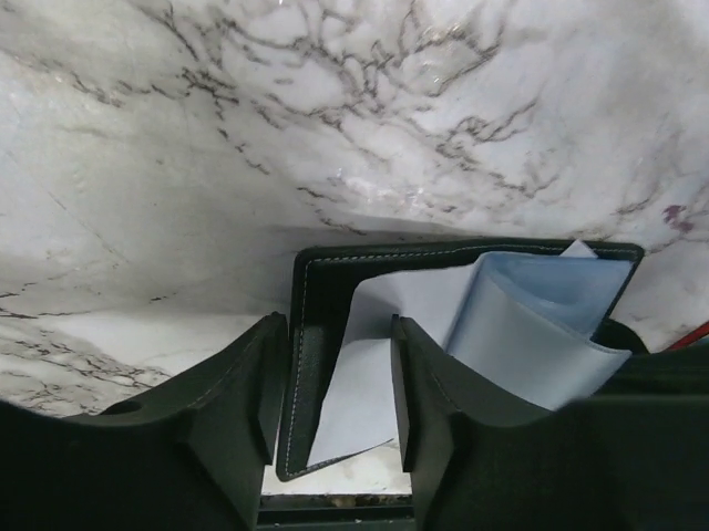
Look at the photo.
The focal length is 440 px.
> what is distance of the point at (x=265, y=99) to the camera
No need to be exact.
12 centimetres
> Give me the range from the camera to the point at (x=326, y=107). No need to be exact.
12 centimetres
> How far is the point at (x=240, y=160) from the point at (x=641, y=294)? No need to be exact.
20 centimetres
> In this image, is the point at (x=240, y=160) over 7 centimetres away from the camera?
Yes
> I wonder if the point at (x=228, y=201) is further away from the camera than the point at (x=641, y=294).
No
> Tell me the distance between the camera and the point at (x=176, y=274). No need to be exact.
14 centimetres
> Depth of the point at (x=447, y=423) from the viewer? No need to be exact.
7 centimetres
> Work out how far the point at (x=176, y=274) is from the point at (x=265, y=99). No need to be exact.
6 centimetres
